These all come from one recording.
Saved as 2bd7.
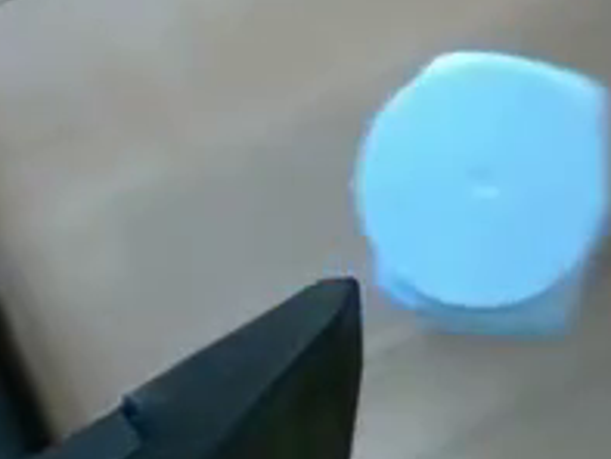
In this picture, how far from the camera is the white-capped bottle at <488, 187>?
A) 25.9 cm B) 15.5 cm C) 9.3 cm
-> B
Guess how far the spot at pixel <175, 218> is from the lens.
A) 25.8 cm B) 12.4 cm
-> A
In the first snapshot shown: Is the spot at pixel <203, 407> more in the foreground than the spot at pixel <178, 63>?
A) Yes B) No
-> A
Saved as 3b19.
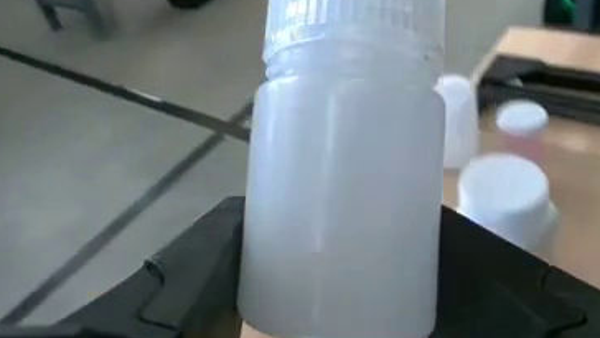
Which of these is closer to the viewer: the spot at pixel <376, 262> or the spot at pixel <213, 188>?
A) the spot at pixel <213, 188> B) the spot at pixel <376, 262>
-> B
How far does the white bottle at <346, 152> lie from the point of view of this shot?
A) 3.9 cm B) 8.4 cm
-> B
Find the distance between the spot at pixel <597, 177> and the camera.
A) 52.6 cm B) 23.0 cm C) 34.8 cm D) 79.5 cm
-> C
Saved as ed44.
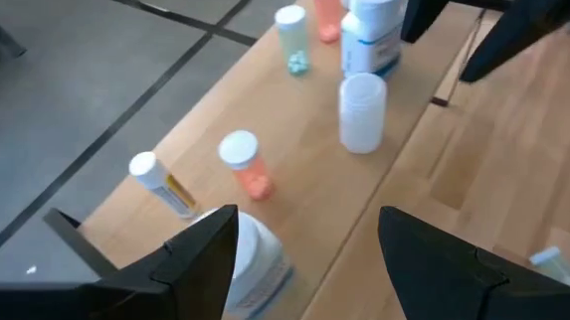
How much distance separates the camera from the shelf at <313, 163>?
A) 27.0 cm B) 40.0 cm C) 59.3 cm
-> A
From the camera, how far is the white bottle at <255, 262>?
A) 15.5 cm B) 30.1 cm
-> A
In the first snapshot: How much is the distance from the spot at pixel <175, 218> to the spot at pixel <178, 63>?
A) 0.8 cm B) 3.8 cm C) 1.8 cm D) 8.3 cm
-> B
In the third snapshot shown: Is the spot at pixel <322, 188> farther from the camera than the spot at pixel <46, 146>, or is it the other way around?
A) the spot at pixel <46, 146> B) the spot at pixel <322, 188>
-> A
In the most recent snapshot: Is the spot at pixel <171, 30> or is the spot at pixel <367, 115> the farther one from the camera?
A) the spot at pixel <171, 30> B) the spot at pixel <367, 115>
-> A
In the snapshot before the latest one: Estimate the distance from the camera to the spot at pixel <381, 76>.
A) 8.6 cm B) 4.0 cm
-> A
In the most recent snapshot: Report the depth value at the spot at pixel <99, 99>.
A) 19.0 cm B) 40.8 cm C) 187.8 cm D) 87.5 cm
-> C
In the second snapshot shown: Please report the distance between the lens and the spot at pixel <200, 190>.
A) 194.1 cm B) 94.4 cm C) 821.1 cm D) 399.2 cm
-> A
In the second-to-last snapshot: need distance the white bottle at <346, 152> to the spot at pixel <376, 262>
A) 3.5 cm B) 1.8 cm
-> B
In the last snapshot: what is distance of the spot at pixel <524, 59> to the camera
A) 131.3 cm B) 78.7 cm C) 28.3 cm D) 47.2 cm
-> D
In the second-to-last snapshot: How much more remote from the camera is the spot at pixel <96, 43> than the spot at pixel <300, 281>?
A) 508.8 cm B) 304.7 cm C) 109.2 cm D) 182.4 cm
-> B
